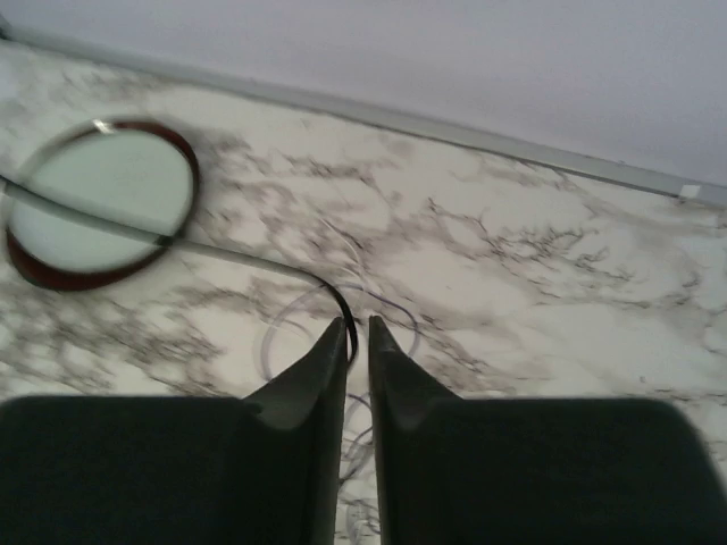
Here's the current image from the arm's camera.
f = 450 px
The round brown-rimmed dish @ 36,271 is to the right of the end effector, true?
No.
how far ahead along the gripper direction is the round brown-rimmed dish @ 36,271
0.187 metres.
